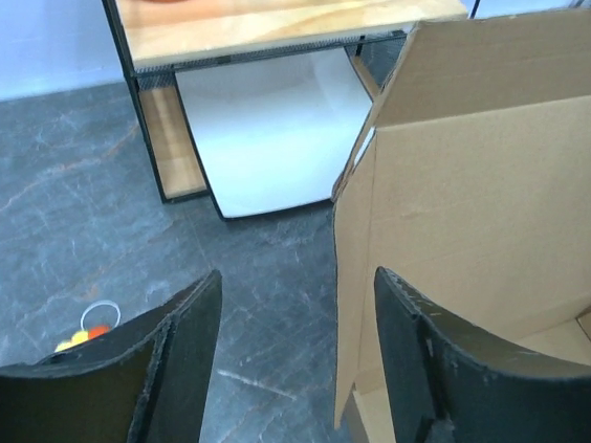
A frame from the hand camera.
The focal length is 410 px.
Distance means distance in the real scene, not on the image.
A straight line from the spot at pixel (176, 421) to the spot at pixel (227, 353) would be 26.1 cm long.
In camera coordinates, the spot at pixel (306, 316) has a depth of 37.2 cm.
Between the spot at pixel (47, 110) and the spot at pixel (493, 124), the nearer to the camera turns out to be the spot at pixel (493, 124).
